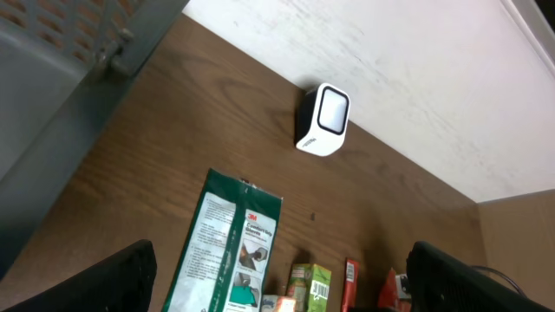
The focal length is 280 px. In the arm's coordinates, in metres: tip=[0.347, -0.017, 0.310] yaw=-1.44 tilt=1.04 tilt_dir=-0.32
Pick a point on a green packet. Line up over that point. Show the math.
Green packet: pixel (222, 268)
Spot straight below the gripper: (117, 274)
Offset right in the image ≈ 0.126 m
Offset up in the image ≈ 0.012 m
Image right, in the arm's axes = (cos(yaw), sin(yaw)) = (cos(-1.44), sin(-1.44)) = (0.130, -0.991)
Image up, in the arm's axes = (-sin(yaw), cos(yaw)) = (0.991, 0.130)
Move = offset right × image right + offset up × image up = 0.126 × (0.130, -0.991) + 0.012 × (0.991, 0.130) = (0.028, -0.123) m
New position = tip + move = (0.347, -0.017) + (0.028, -0.123) = (0.375, -0.140) m
Length of the move = √(0.028² + (-0.123)²) = 0.126 m
Lined up already (within 0.02 m)? 0.126 ≥ 0.02, so no
